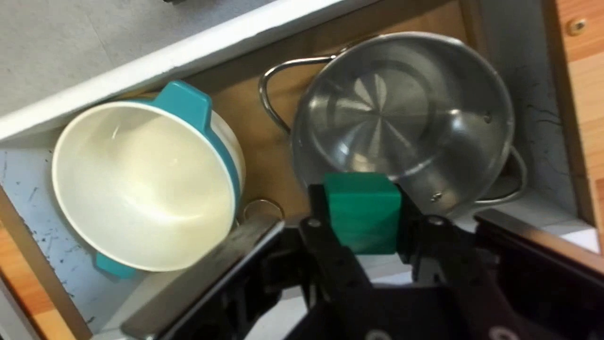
- What is the distance between the camera and the empty steel pot near x=396, y=108 (cm)? Digits only.
= 23.3
- Identify whichever of the point at x=121, y=44 and the point at x=541, y=260 lies farther from the camera.
= point at x=121, y=44
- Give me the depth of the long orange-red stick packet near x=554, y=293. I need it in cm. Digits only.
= not in frame
- distance camera the cream pot near x=141, y=189
I need it in cm. Digits only.
= 29.7
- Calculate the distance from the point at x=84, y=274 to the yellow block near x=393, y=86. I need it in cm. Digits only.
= not found
- The point at x=471, y=131 to the point at x=77, y=122, how far (cm)? Digits only.
= 24.8
